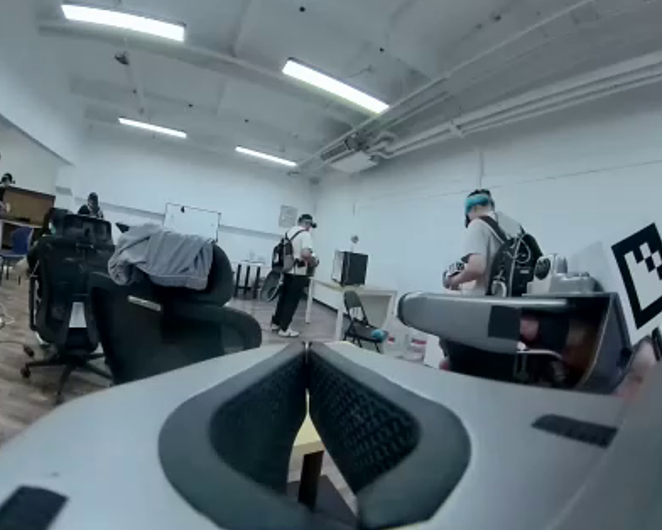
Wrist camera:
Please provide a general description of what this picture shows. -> The picture shows a white-walled indoor workspace seen from behind a gripper, with office chairs, tables, and people wearing backpacks and headgear under bright ceiling lights.
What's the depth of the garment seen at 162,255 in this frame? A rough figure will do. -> 0.5 m
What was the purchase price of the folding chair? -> The price of the folding chair cannot be determined from the photo.
